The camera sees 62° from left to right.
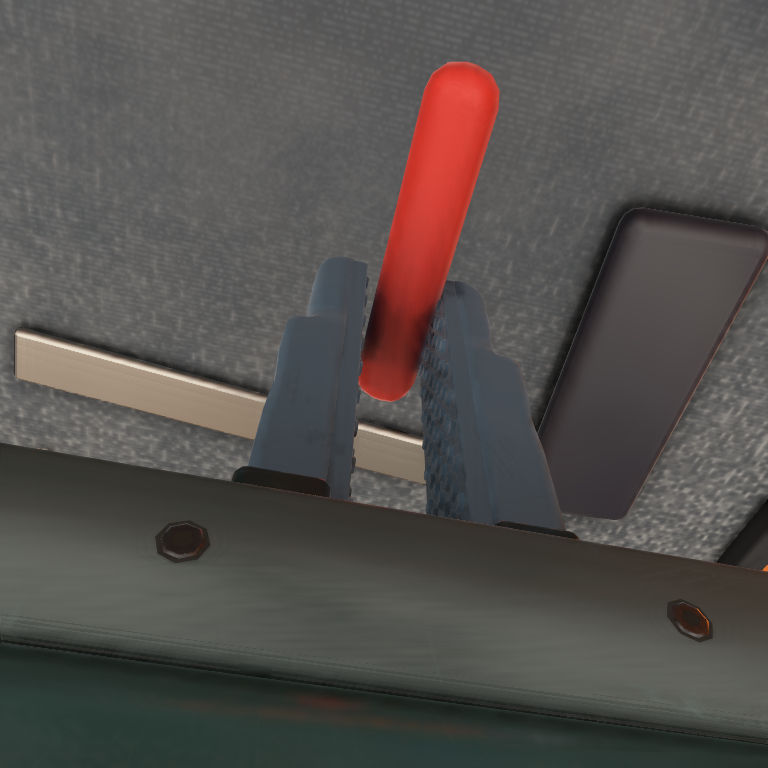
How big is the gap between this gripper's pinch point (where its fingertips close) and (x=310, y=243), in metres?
0.119

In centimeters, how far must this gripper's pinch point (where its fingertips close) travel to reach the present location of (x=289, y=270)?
12.5

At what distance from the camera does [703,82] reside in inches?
8.76

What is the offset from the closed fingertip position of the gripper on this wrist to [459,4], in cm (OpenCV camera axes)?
(2.2, -10.6, 5.8)

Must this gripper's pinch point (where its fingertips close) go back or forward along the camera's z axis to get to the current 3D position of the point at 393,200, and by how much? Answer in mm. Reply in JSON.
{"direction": "forward", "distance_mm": 97}

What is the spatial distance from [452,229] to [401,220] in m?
0.010

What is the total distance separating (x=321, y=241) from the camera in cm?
25.9

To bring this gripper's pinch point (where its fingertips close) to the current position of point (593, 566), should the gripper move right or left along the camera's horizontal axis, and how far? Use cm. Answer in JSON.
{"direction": "right", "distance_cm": 2.0}

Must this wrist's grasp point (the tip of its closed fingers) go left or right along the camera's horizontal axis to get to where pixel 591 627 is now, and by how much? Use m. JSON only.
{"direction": "right", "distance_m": 0.017}

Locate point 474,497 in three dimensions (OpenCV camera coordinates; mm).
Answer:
(13, 16, 91)

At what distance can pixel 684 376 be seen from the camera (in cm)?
27.5

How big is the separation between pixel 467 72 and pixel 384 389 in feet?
0.223

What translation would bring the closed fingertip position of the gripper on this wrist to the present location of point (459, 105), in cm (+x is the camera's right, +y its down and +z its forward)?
(1.1, -3.1, -3.9)

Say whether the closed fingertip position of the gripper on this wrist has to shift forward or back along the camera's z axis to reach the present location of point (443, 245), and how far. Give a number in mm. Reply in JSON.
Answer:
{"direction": "back", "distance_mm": 23}

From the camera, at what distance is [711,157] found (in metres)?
0.237

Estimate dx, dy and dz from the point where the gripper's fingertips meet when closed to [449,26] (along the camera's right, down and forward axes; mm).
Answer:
(19, -101, 62)

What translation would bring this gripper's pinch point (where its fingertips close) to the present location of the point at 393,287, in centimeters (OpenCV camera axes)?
(0.0, -0.2, -1.7)

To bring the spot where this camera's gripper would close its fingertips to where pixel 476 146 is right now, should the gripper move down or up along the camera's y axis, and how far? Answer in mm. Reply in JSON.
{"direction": "up", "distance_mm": 25}

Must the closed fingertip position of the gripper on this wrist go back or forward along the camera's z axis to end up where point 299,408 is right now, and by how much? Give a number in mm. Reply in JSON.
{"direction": "back", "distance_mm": 55}
